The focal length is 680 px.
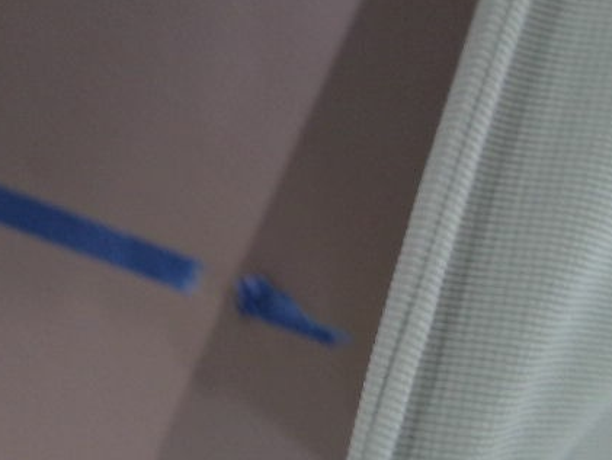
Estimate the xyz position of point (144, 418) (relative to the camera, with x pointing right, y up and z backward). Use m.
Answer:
(-0.048, -0.056, -0.198)

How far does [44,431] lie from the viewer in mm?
195

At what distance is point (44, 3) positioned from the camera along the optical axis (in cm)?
18.1

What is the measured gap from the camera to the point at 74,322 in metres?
0.192

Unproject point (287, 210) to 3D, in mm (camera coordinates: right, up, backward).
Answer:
(-6, 6, -198)

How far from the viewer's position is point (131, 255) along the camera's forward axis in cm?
19.2

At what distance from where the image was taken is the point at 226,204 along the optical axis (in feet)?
0.638

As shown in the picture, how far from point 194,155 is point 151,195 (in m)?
0.016

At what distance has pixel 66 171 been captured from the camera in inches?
7.34

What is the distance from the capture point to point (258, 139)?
0.636 feet

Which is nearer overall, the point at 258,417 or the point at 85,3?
the point at 85,3

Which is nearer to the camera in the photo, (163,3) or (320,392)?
(163,3)

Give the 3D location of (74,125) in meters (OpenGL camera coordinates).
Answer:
(-0.063, 0.028, -0.186)

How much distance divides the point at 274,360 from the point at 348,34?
97 mm

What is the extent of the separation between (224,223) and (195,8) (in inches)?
2.31

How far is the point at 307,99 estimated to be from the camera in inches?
7.68

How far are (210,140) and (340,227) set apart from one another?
4.6 centimetres

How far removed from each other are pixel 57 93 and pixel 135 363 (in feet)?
0.258

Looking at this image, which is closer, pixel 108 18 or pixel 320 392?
pixel 108 18

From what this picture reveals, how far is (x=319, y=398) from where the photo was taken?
0.208 meters
